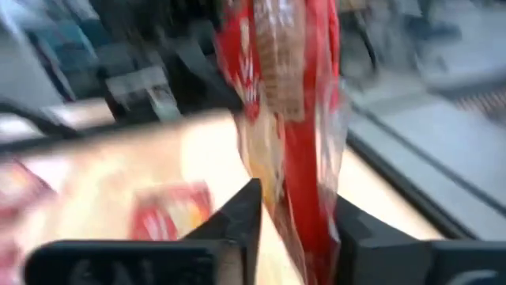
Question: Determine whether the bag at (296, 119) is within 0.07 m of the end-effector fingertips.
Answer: yes

